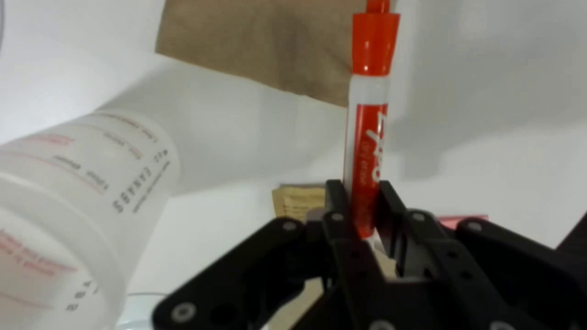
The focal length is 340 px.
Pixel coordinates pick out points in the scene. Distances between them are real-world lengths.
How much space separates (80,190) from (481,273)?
0.13 meters

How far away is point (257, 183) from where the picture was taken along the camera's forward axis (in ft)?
0.72

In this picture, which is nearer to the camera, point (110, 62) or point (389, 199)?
point (389, 199)

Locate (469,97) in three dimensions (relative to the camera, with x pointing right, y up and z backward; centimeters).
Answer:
(10.0, 4.0, -19.6)

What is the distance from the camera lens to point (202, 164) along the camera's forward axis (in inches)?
8.34

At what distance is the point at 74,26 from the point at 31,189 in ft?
0.36

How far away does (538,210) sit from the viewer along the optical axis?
0.765 ft

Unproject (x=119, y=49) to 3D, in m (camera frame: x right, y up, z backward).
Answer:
(-0.094, 0.062, -0.179)

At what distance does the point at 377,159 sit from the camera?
14.9 centimetres

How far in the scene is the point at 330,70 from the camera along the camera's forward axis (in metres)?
0.18

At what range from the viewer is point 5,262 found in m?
0.16

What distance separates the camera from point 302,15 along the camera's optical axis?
6.70 inches

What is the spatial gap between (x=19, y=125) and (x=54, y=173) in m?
0.12

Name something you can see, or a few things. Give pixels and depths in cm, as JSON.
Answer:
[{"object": "marker", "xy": [366, 133], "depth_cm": 14.3}]

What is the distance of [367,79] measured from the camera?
0.446 ft

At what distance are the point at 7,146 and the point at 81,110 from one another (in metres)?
0.07

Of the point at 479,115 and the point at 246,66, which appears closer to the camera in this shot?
the point at 246,66

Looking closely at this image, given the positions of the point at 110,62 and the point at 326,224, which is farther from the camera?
the point at 110,62
